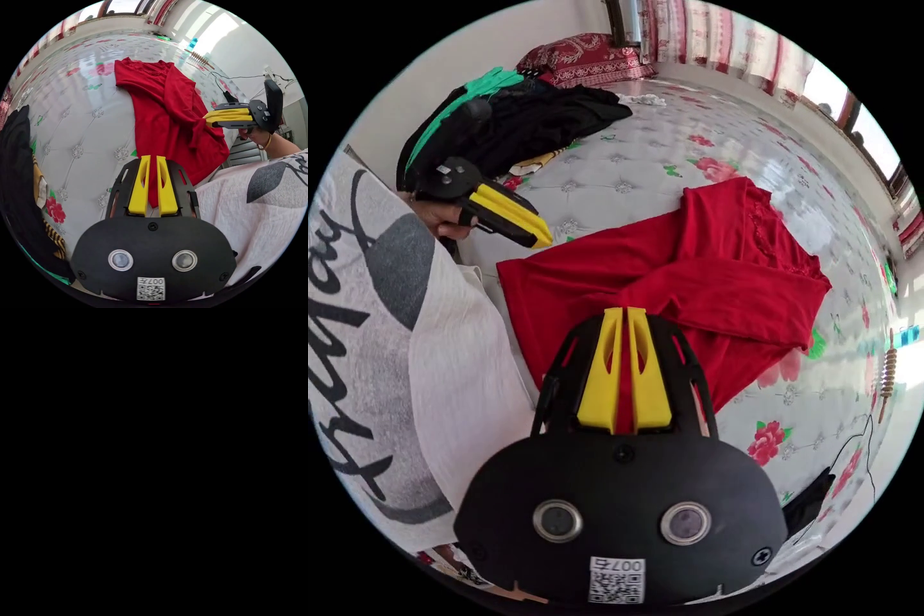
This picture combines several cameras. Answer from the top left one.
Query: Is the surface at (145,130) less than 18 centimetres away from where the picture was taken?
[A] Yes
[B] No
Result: B
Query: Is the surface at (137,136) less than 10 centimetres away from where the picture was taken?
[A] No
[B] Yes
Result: A
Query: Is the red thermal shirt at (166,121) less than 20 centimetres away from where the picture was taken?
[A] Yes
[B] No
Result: B
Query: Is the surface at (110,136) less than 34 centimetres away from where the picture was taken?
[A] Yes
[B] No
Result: A
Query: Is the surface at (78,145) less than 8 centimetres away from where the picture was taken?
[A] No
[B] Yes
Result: A
